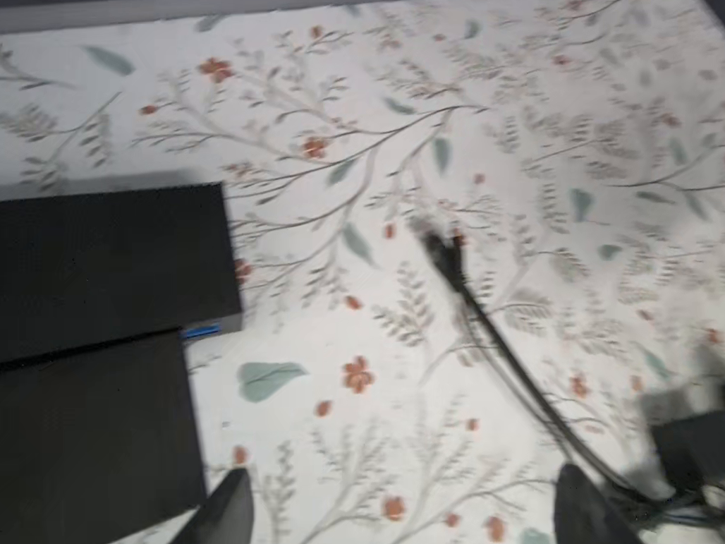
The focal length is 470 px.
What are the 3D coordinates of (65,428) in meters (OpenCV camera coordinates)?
(-0.110, 0.053, 0.196)

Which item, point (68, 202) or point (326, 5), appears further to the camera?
point (326, 5)

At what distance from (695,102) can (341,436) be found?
47.3 centimetres

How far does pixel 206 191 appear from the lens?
23.9cm

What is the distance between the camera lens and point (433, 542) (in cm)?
24.1

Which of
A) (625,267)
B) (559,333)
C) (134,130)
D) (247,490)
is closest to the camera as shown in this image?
(247,490)

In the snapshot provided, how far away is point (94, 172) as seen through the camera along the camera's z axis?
0.255 metres

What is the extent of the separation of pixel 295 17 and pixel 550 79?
223mm

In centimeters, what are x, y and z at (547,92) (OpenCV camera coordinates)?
(16.1, -14.5, 38.6)

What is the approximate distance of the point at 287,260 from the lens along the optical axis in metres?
0.269

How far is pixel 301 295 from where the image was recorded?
264 millimetres

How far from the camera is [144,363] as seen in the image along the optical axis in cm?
20.9

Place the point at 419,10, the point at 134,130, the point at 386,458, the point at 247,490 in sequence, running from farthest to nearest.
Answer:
the point at 419,10
the point at 134,130
the point at 386,458
the point at 247,490

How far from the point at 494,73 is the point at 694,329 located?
241 mm

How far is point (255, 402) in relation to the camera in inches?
9.45

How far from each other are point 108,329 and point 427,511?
0.166m

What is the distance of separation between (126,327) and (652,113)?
1.504 feet

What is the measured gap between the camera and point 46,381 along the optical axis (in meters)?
0.198

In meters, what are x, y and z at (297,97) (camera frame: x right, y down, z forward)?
(-0.041, -0.108, 0.307)

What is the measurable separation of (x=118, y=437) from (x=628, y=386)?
0.288 metres

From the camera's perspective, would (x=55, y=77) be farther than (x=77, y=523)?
Yes

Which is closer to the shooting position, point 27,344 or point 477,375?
point 27,344

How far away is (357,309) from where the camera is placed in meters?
0.270
